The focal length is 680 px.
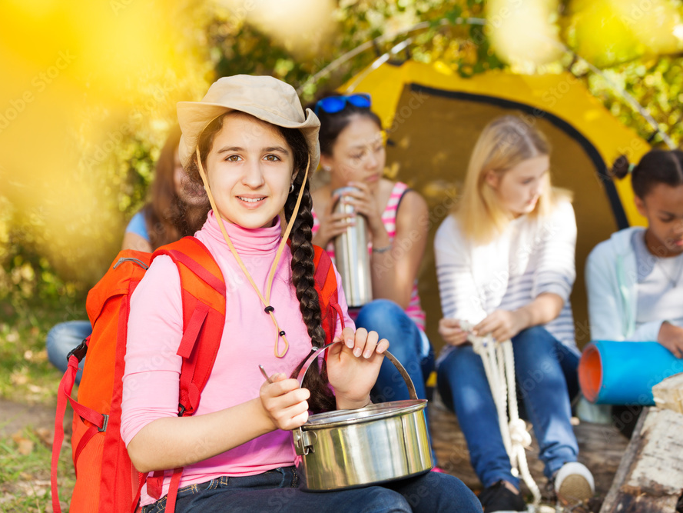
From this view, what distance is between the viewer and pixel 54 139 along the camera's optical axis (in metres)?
4.85

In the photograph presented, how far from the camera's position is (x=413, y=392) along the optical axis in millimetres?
1395

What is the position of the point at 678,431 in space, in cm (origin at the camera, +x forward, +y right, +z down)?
(217, 107, 56)

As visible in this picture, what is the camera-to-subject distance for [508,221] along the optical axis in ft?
9.40

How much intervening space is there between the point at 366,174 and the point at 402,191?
199 millimetres

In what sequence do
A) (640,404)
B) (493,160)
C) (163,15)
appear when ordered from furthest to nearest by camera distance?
(163,15), (493,160), (640,404)

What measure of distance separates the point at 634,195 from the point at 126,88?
11.5 ft

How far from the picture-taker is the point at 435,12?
4.61m

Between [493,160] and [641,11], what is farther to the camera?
[641,11]

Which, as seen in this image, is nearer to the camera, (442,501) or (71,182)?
(442,501)

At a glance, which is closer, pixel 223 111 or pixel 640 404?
pixel 223 111

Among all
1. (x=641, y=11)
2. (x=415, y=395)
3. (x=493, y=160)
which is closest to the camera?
(x=415, y=395)

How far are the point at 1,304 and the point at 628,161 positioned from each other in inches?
227

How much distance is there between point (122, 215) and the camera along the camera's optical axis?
569 centimetres

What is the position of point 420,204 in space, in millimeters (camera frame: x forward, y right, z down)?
(2824, 329, -214)

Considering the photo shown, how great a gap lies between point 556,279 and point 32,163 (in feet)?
12.7

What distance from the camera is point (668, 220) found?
2.79 m

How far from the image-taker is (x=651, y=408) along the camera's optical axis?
7.47 feet

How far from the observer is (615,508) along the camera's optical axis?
6.72ft

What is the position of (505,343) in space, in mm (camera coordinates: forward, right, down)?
(2389, 575, 305)

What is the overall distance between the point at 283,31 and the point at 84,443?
4.42 metres

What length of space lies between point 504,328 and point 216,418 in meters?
1.42

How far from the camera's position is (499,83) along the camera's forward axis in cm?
360
